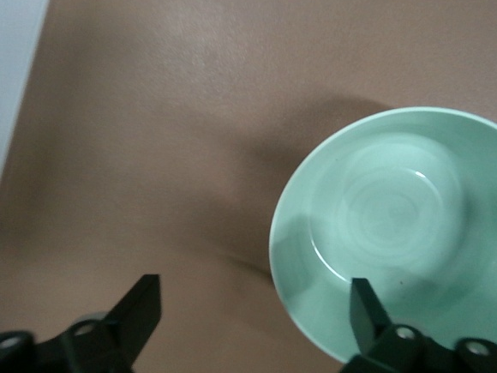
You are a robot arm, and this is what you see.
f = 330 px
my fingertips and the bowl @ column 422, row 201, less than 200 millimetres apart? Yep
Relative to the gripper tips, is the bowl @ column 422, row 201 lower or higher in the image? Higher
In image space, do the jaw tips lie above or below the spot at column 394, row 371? Above
